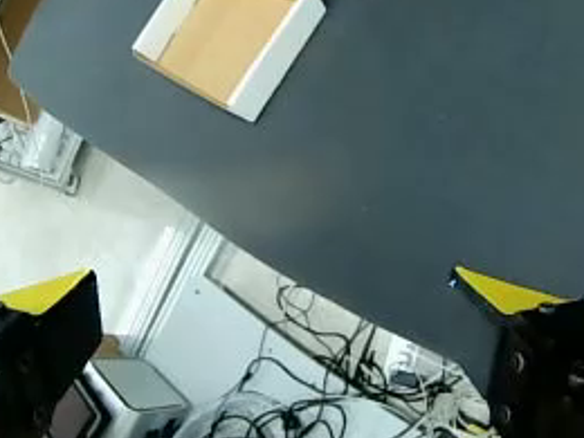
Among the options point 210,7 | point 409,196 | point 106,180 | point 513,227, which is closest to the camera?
point 513,227

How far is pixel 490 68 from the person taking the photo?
13.95 inches

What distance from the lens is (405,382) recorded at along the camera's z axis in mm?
1039

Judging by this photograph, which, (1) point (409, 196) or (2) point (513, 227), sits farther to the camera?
(1) point (409, 196)

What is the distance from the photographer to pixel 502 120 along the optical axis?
0.345 meters

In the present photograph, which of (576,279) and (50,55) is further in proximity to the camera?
(50,55)

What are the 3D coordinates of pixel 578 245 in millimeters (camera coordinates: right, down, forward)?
(207, 30, 301)

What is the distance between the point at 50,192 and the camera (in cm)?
195.0

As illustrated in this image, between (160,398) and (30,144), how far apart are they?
118.3 centimetres

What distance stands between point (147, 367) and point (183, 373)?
4.19 inches

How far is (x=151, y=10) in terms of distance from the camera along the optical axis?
23.41 inches

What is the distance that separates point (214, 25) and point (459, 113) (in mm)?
317

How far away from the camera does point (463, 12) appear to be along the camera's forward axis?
0.373 metres

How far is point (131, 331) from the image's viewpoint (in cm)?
149.1

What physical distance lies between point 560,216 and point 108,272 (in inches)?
63.35

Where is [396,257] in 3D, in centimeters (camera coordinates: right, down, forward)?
(8.2, 3.2, 37.0)

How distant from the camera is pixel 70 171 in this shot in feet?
6.136

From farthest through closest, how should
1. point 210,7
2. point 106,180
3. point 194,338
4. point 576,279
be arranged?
1. point 106,180
2. point 194,338
3. point 210,7
4. point 576,279

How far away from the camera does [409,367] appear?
104.6 centimetres

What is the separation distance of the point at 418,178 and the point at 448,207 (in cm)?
3.5

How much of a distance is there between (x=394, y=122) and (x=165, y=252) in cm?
122.8

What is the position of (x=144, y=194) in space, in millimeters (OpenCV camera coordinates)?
(-523, -77, 1634)

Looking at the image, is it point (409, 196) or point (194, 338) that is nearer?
point (409, 196)
